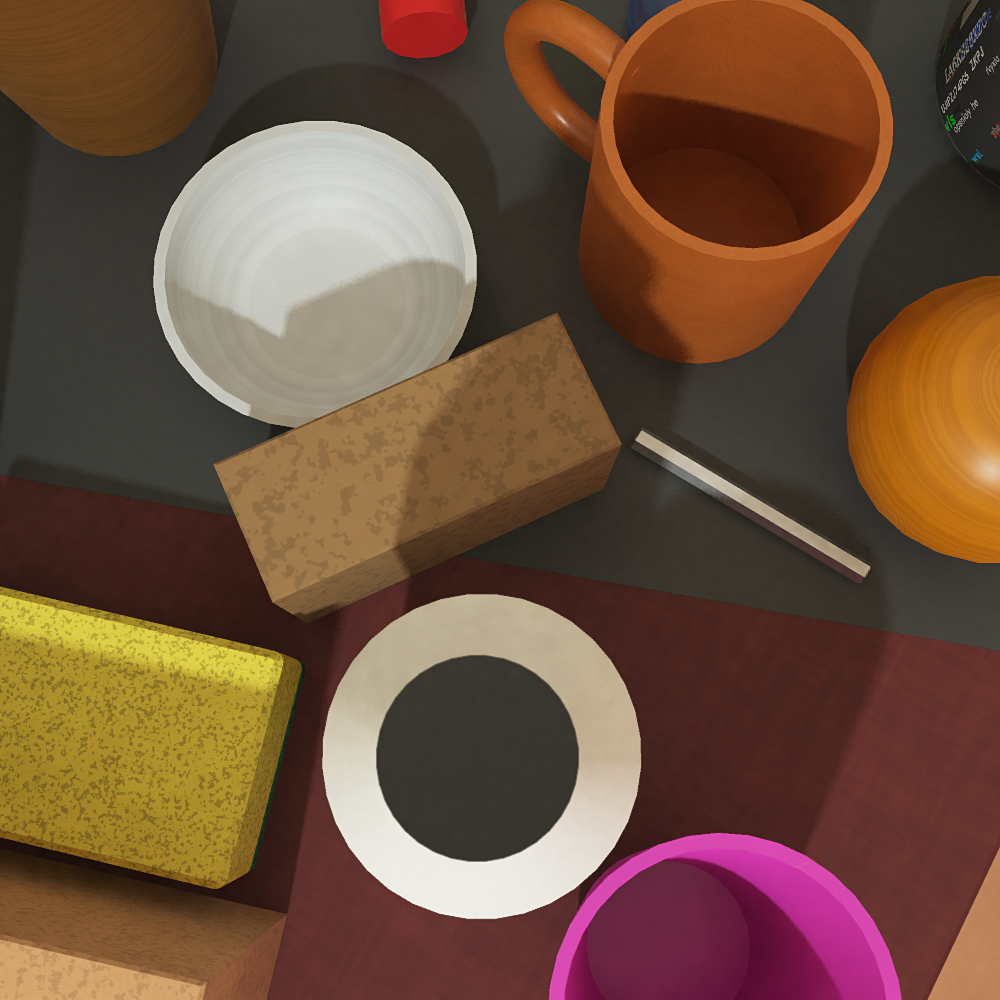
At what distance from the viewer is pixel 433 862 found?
215mm

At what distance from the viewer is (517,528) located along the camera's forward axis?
36.0cm

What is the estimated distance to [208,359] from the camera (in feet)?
1.150

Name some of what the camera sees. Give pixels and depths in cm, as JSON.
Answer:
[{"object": "mug", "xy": [711, 161], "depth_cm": 37.6}]

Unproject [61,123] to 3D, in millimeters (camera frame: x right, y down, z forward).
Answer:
(-121, -104, 355)

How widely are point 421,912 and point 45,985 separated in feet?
0.386

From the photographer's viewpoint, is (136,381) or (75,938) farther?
(136,381)

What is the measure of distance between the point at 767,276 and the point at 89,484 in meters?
0.195

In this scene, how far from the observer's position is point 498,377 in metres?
0.308

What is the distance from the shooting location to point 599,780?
22.1 centimetres

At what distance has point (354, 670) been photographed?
0.780 feet

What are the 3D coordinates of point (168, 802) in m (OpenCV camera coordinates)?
(-0.080, 0.073, 0.308)

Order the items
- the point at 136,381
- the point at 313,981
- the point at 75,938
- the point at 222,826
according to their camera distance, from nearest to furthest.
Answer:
the point at 75,938, the point at 222,826, the point at 313,981, the point at 136,381

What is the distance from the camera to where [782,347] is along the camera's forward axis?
0.370 meters

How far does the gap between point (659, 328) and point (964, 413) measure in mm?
84

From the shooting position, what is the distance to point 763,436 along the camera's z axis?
0.365 m

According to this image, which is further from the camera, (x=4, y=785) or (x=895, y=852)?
(x=895, y=852)

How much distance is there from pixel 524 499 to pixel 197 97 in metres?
0.160
